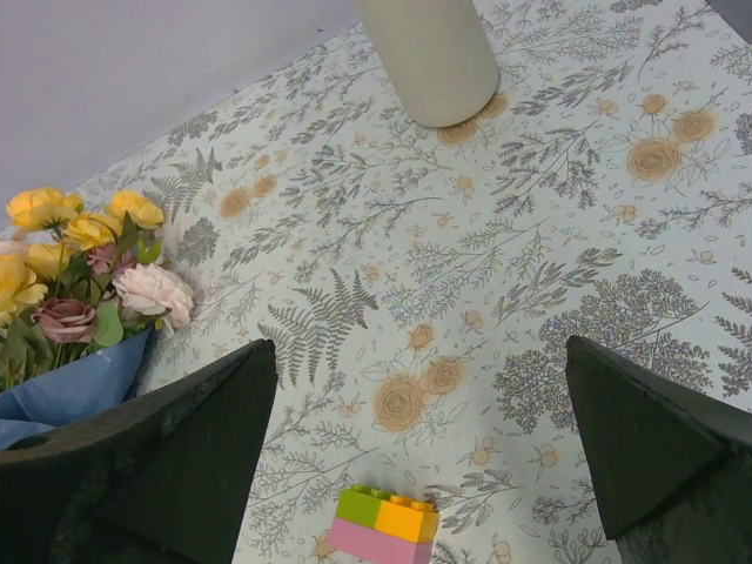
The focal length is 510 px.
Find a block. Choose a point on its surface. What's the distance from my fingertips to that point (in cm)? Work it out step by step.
Where the fingertips would meet: at (420, 350), depth ≈ 14.9 cm
Block: at (409, 517), depth ≈ 33.1 cm
Ahead = object depth - fingertip depth = 33.1 - 14.9 = 18.2 cm
Right of the fingertips ≈ -0.8 cm
Down from the fingertips ≈ 13.2 cm
Total distance = √(ahead² + right² + down²) = √(18.2² + (-0.8)² + 13.2²) = 22.5 cm
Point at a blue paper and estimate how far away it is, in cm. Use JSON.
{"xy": [76, 390], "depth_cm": 44.6}
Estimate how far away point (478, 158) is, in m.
0.466
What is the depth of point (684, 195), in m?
0.382
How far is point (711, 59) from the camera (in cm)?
41.8
